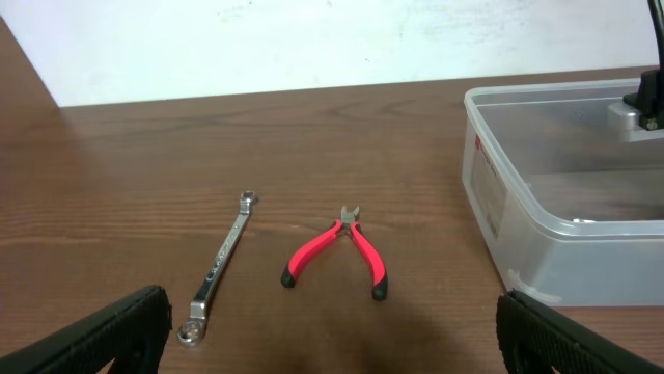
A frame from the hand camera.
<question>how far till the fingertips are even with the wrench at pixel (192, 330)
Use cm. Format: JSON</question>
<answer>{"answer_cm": 11.0}</answer>
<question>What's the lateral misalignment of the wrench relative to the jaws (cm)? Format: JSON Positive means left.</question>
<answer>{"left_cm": 10.7}</answer>
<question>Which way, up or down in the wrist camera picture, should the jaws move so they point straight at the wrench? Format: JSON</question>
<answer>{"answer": "down"}</answer>
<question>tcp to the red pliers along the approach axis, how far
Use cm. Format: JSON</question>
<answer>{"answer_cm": 17.4}</answer>
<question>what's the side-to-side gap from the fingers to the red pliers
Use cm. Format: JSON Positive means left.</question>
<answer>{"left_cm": 1.9}</answer>
